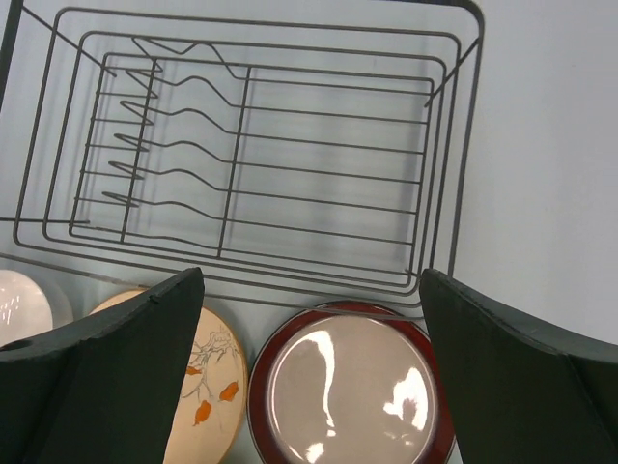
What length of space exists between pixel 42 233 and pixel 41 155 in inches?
3.92

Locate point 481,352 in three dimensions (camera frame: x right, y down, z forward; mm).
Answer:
(43, 30, 97)

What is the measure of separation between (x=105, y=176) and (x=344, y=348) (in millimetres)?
328

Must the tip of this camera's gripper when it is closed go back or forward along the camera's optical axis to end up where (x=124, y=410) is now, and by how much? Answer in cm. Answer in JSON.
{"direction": "back", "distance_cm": 6.0}

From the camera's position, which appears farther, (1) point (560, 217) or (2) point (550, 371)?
(1) point (560, 217)

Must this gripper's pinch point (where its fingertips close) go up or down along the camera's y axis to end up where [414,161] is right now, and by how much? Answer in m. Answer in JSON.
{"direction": "up", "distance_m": 0.093}

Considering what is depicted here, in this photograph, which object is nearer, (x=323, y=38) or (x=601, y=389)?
(x=601, y=389)

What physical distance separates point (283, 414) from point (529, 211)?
32.1 cm

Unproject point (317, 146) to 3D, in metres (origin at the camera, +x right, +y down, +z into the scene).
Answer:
(0.004, -0.095, 0.404)

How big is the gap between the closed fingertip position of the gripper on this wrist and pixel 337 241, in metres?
0.24

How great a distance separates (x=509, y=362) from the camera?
0.272 ft

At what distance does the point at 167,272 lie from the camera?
16.18 inches

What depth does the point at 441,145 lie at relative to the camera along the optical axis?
0.39m

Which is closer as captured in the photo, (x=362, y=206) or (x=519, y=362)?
(x=519, y=362)

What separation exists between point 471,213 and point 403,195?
7.1 centimetres

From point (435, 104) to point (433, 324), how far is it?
319 millimetres

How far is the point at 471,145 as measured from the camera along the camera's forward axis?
387 millimetres

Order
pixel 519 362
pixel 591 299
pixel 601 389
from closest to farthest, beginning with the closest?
pixel 601 389 → pixel 519 362 → pixel 591 299

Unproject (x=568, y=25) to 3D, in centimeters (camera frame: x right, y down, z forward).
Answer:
(26.5, -21.7, 38.8)

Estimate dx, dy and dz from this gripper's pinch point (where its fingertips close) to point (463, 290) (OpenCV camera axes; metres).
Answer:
(0.048, 0.000, -0.032)

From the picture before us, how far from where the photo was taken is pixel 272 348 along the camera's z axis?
0.38 meters

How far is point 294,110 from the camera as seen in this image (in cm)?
40.8

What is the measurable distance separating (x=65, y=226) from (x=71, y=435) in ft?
1.43

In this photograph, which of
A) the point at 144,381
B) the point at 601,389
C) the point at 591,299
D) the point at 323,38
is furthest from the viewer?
the point at 323,38

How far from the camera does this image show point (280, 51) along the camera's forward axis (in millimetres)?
418

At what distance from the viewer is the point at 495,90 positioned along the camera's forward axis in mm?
389

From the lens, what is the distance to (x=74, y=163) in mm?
436
